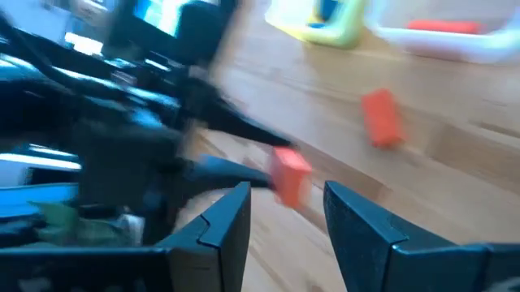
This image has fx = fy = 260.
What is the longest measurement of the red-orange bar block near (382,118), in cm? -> 6.6 centimeters
